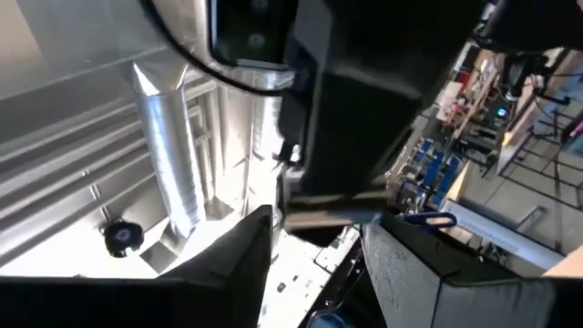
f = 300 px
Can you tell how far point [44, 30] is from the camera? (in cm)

154.5cm

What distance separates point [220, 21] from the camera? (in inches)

5.5in

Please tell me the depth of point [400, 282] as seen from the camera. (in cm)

7.5cm

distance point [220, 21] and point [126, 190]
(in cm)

299.6cm

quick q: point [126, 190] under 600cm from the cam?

yes

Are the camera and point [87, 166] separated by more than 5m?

no

